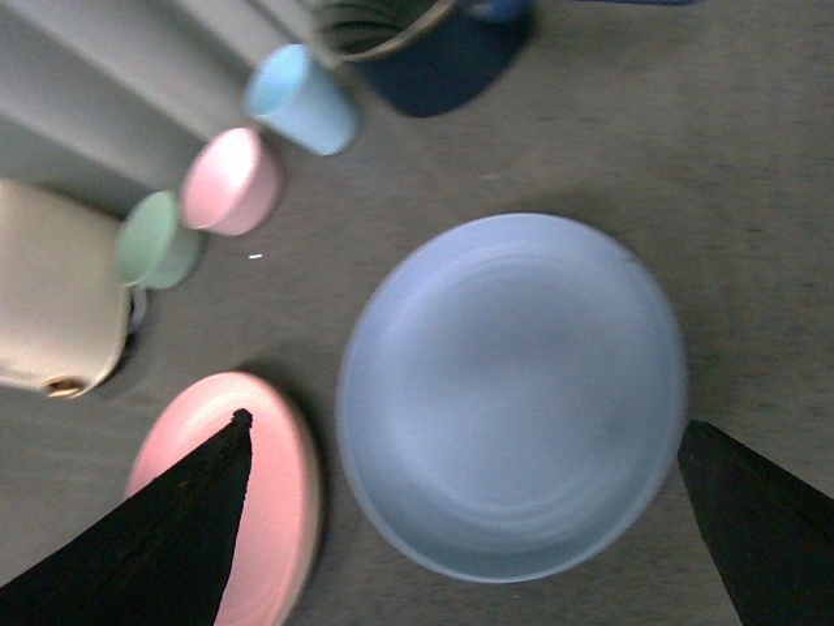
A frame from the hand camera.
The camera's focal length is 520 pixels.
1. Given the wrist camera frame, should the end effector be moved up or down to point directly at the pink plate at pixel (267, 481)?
down
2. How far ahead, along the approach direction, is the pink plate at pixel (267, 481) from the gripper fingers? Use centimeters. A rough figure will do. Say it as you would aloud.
twenty-one centimetres
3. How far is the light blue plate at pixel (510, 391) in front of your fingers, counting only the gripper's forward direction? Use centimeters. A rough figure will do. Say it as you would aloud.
eighteen centimetres
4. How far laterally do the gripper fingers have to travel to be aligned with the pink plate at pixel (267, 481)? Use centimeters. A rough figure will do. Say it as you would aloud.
thirteen centimetres to the left
